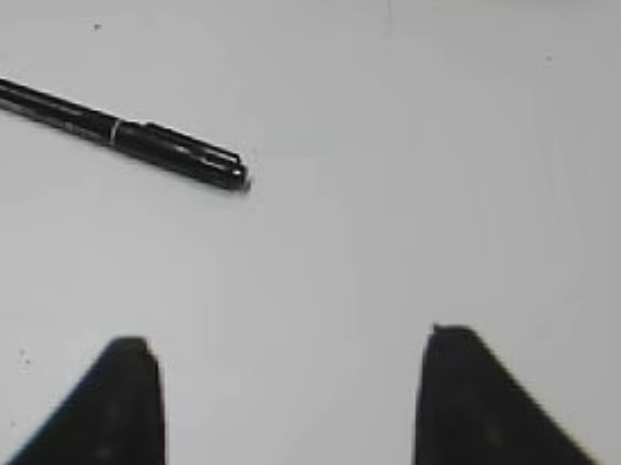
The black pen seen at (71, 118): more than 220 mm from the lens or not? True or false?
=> true
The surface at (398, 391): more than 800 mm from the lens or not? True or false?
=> false
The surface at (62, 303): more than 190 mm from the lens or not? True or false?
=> true
